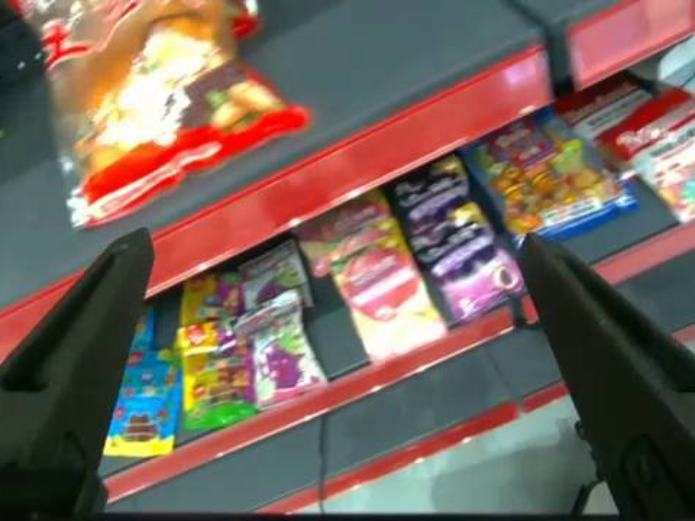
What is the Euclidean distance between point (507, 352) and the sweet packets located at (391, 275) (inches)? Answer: 18.1 inches
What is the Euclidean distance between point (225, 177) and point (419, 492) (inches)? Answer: 36.3 inches
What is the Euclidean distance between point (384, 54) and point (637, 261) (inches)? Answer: 19.9 inches
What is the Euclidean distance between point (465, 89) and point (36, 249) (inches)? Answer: 12.9 inches
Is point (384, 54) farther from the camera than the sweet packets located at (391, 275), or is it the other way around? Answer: the sweet packets located at (391, 275)
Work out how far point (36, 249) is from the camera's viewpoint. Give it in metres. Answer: 0.343 metres
